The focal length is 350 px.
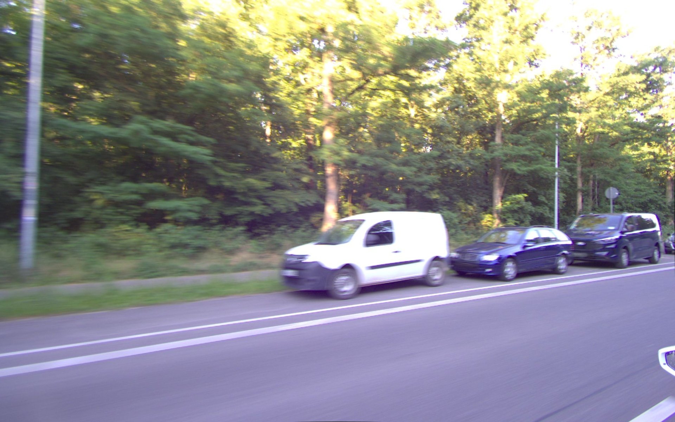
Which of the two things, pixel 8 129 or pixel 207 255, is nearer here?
pixel 8 129

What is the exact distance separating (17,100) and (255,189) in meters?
8.07

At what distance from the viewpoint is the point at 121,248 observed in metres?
10.7

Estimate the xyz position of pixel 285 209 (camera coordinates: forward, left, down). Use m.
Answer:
(15.88, 2.52, -0.20)

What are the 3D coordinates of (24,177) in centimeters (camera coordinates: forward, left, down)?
(901, 822, -90)

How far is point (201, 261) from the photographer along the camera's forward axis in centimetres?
1136

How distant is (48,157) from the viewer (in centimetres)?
1022

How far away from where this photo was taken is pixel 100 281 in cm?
907

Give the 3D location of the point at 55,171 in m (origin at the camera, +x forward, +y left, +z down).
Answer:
(10.32, 8.48, -1.19)

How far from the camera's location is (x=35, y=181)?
9.68 m

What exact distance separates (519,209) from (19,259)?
24.1m

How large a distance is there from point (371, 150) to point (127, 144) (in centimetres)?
983

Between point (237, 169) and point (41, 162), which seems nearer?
point (41, 162)

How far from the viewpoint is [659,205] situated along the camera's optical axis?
115ft

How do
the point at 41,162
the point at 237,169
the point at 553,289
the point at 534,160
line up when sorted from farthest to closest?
the point at 534,160
the point at 237,169
the point at 41,162
the point at 553,289

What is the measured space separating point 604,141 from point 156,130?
3289cm

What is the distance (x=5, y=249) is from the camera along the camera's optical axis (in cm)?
865

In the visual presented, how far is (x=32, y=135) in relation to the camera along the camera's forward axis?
9072mm

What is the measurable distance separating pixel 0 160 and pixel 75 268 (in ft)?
10.2

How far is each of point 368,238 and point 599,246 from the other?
386 inches

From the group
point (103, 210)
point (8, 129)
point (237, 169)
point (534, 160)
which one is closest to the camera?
point (8, 129)

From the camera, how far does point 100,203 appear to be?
1139cm
